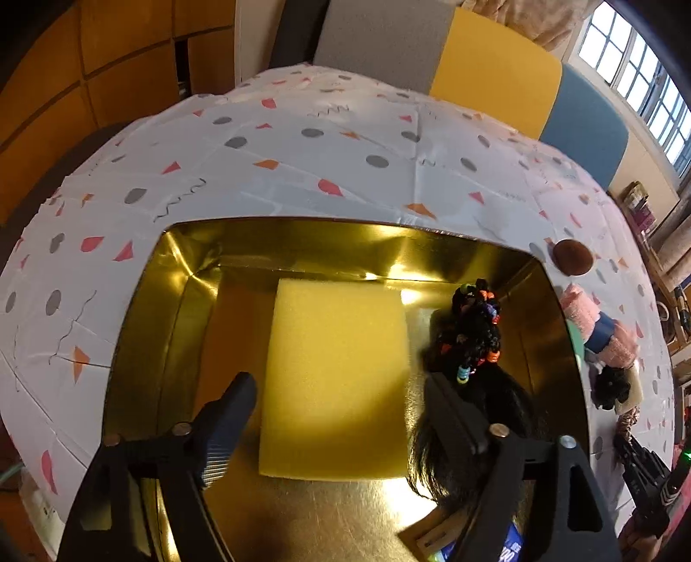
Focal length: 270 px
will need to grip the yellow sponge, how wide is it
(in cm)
6.7 centimetres
